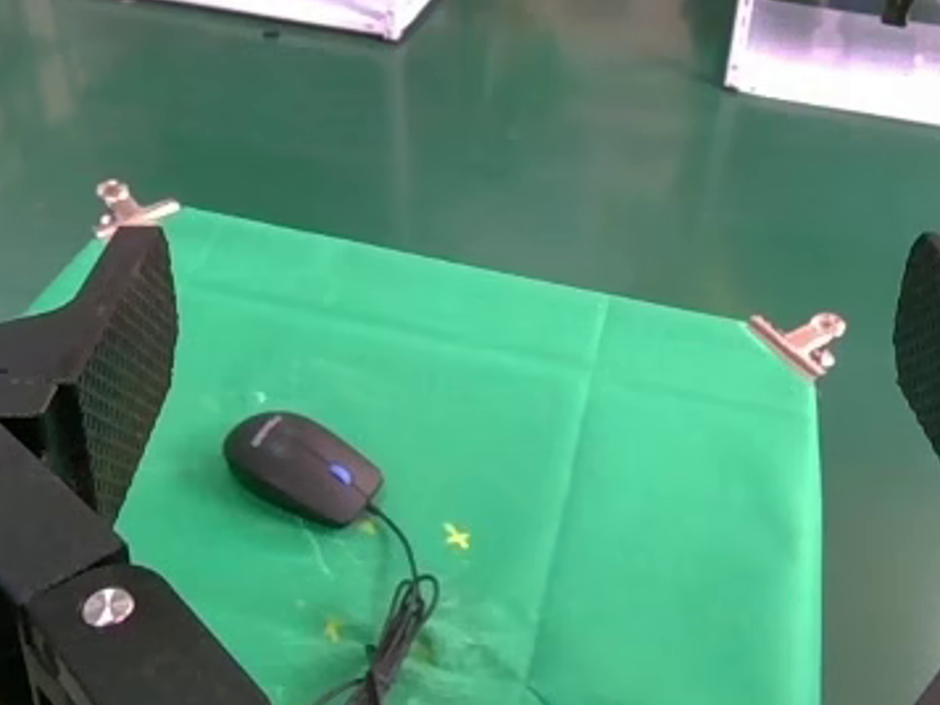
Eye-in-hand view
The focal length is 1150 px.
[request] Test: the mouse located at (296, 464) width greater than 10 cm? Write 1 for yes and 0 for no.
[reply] 0
